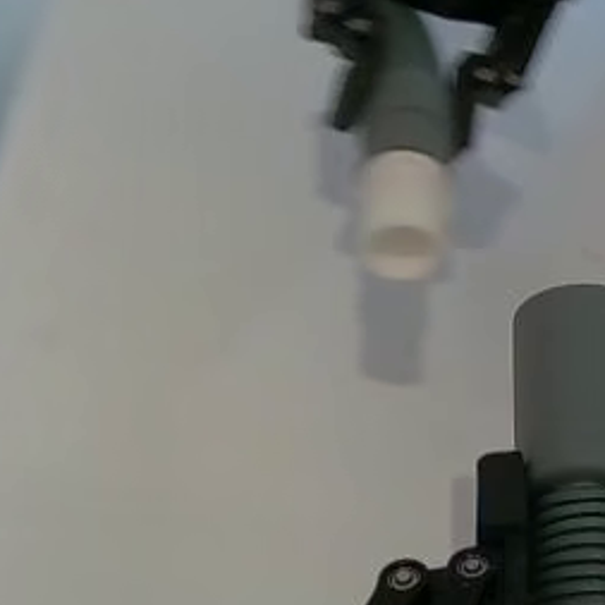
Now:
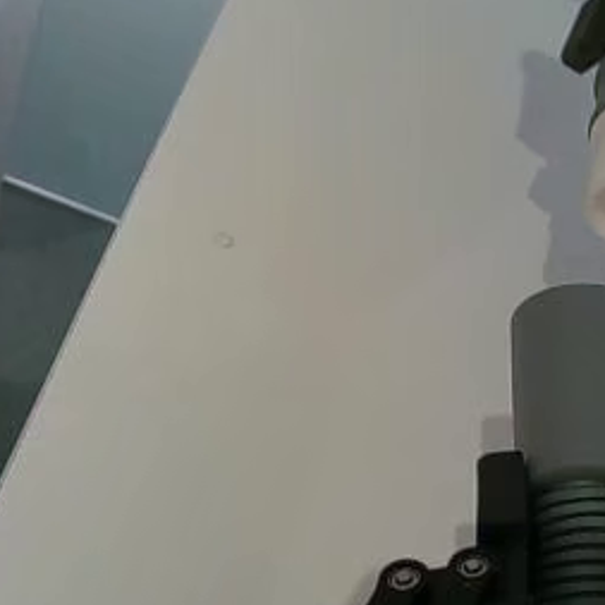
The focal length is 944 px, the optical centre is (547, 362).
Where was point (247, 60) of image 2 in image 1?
[42, 163]
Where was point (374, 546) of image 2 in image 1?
[232, 582]
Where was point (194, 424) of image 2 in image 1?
[43, 503]
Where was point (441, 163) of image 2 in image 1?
[246, 229]
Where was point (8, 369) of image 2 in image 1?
out of view
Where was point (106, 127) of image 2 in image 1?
out of view
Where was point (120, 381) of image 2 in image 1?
out of view
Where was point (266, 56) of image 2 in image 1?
[60, 156]
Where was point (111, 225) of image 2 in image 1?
out of view
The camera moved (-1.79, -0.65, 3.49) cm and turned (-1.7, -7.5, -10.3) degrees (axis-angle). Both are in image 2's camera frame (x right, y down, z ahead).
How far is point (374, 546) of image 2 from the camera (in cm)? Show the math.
In image 1: (232, 582)
Lens distortion: small
With the camera's turn undone = (232, 582) rotated by (1.7, 7.5, 10.3) degrees = (335, 499)
Parallax in y = 499 - 546 = -47 px
Pixels from centre = 499 - 362 = 137 px
Depth = (focal length * move down - pixels from centre * move ahead) / parallax = (944 * (-0.65) - 137 * 3.49) / (-47) = (-613.6 - 478.13) / (-47) = -1091.73 / (-47) = 23.2 cm
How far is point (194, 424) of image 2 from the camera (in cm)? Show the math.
In image 1: (43, 503)
Lens distortion: small
With the camera's turn undone = (43, 503) rotated by (1.7, 7.5, 10.3) degrees = (179, 391)
Parallax in y = 391 - 424 = -33 px
Pixels from centre = 391 - 362 = 29 px
Depth = (focal length * move down - pixels from centre * move ahead) / parallax = (944 * (-0.65) - 29 * 3.49) / (-33) = (-613.6 - 101.21) / (-33) = -714.81 / (-33) = 21.7 cm
